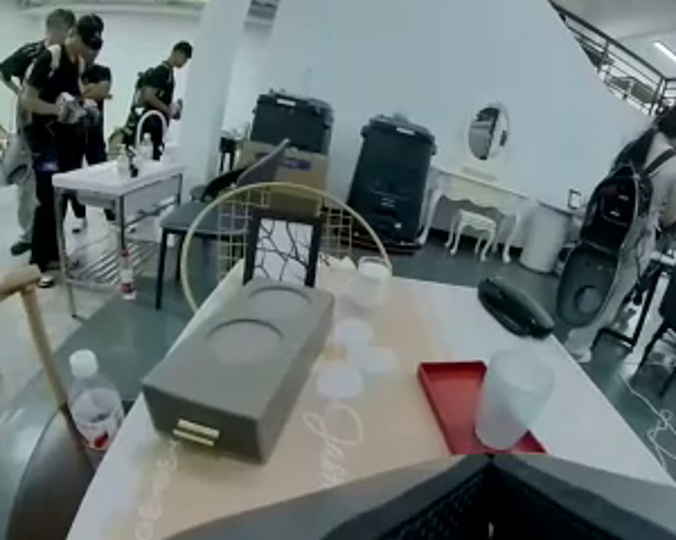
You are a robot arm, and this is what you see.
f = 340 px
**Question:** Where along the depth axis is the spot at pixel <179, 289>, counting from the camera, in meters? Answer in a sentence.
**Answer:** As far as I can tell, the spot at pixel <179, 289> is 1.90 m from the camera.

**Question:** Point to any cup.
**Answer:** <514, 390>

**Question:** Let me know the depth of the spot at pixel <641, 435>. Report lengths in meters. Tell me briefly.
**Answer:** The spot at pixel <641, 435> sits 1.01 m from the camera.

